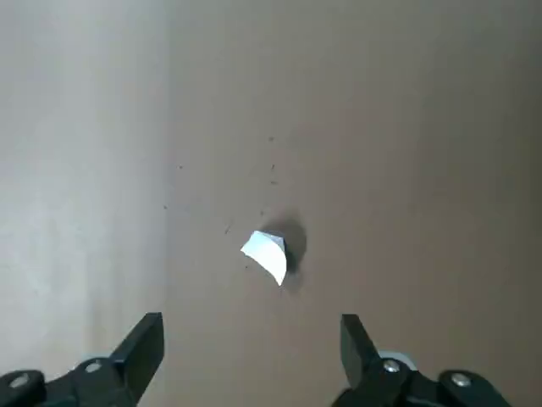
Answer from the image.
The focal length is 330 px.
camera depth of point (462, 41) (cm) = 41.5
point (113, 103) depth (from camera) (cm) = 40.7
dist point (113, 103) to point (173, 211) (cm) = 15.3
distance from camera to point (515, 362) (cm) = 47.0
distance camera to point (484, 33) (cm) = 41.5
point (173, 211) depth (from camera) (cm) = 42.6
